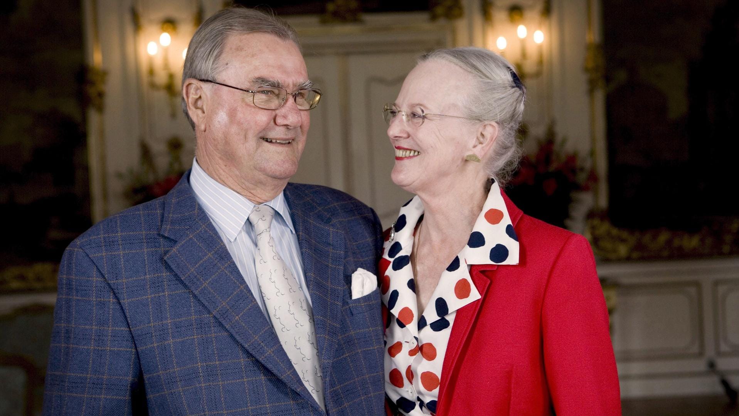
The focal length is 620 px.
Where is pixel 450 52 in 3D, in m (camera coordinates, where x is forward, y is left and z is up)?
(1.82, -0.24, 0.46)

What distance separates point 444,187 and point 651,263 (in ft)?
13.4

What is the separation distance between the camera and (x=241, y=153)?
1.64 m

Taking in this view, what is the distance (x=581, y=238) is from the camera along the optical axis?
1629 millimetres

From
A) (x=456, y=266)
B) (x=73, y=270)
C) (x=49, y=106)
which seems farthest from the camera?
(x=49, y=106)

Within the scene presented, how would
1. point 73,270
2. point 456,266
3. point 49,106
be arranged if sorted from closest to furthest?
point 73,270, point 456,266, point 49,106

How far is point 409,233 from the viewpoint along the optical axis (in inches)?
77.2

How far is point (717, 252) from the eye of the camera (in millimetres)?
5273

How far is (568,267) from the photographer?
5.23 ft

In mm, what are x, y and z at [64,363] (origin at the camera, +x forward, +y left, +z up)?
(1394, 682, -349)

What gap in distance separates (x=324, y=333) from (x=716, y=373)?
479 cm

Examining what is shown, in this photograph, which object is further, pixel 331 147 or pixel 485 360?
pixel 331 147

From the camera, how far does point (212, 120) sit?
1.66 metres

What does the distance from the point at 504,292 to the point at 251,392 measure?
699 mm

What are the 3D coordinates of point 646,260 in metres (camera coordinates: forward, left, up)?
(5.24, -2.33, -0.44)

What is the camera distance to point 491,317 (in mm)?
1648

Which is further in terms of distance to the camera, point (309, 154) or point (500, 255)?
point (309, 154)

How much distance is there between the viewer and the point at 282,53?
1.67 meters

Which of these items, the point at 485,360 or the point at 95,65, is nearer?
the point at 485,360

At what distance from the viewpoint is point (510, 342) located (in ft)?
5.28

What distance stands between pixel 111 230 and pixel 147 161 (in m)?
3.89

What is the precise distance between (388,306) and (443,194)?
1.21 feet

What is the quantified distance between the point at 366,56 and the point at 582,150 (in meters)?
2.07
